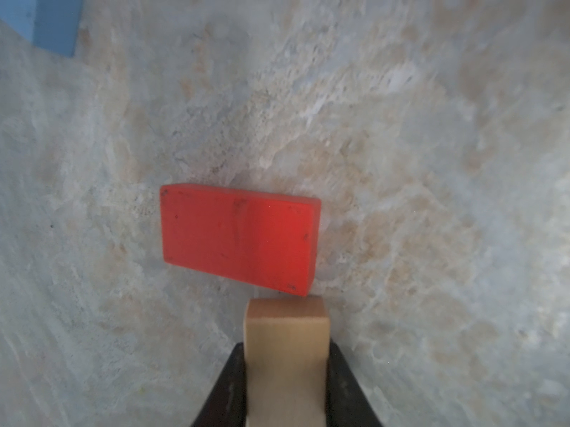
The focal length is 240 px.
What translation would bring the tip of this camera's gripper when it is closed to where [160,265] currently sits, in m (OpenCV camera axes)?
(-0.064, -0.027, 0.026)

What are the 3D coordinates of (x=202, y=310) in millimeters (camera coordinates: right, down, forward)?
(-40, 44, 116)

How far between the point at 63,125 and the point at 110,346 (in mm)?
122

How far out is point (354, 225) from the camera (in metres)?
0.085

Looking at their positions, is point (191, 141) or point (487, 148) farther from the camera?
point (191, 141)

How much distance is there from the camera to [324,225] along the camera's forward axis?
3.47 inches

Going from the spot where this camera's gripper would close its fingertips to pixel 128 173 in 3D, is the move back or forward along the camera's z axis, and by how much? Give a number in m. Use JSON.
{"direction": "forward", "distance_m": 0.023}

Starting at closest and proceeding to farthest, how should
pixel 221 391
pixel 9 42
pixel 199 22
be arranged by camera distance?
pixel 221 391, pixel 199 22, pixel 9 42

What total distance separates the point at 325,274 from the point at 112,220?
113mm

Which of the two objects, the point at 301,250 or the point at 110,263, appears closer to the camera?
the point at 301,250

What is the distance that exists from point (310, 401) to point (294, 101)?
0.097 m

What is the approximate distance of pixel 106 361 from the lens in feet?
0.494

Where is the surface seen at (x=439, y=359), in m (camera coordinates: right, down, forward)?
(0.054, 0.048, 0.083)

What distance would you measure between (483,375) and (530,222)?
5.0 cm

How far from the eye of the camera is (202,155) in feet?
0.332

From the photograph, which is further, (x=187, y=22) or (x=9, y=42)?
(x=9, y=42)

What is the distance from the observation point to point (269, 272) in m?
0.083

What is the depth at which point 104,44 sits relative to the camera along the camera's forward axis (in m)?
0.108

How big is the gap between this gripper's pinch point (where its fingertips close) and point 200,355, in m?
0.055

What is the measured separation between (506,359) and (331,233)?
0.221ft

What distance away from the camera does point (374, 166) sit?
0.261 ft

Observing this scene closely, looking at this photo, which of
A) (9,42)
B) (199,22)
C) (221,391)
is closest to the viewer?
(221,391)

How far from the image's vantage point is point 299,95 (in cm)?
8.3

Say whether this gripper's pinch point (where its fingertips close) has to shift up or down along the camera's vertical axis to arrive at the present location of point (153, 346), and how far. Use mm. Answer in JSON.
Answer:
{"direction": "down", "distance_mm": 18}

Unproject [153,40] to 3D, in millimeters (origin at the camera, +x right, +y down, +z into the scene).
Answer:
(-54, -67, 100)

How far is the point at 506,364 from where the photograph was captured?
0.250 ft

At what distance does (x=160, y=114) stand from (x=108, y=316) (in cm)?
11.5
